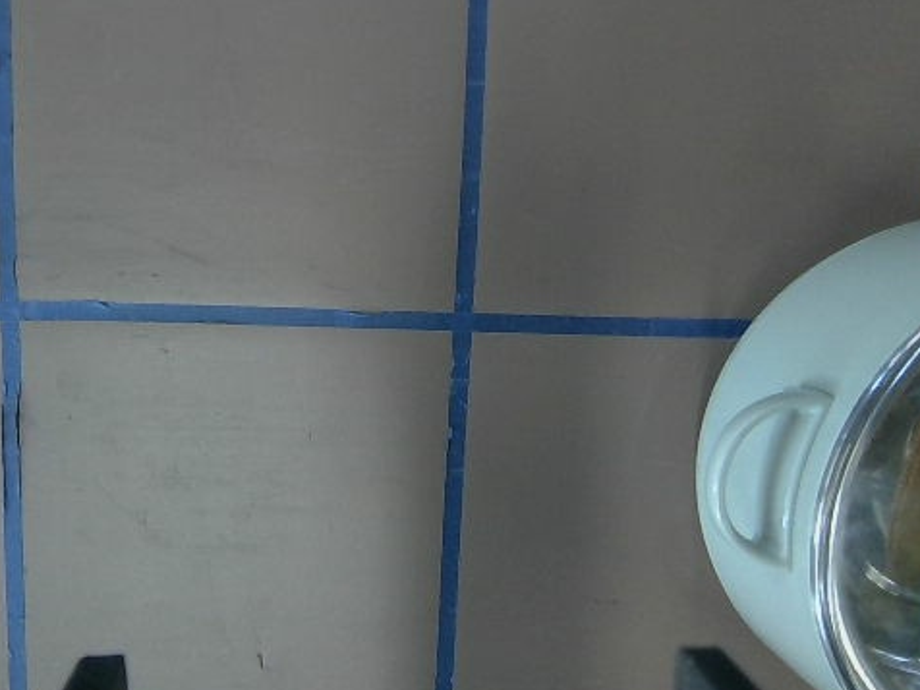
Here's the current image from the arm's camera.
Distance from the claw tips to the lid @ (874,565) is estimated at 0.30 m.
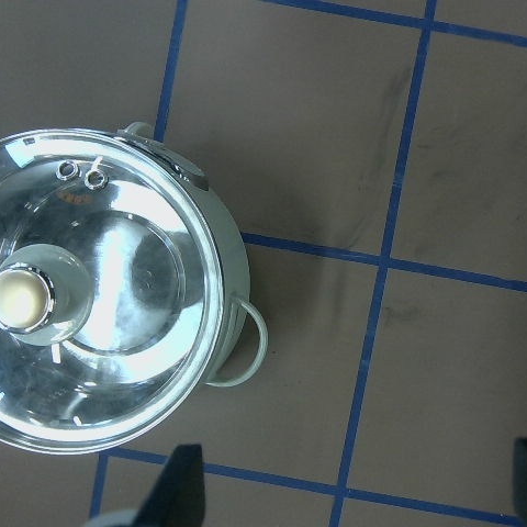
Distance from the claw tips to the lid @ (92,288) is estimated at 0.26 m.
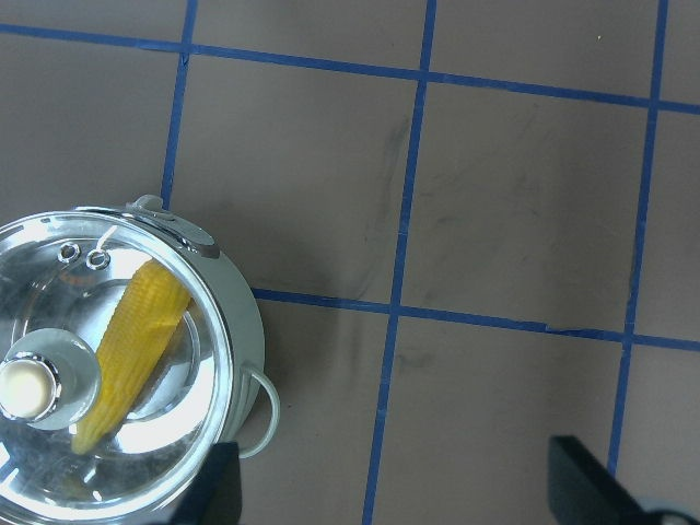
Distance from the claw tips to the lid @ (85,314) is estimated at 0.40 m.
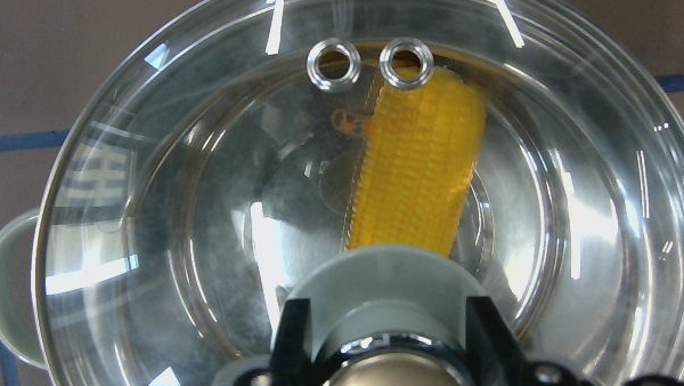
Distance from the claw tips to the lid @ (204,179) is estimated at 0.13 m.
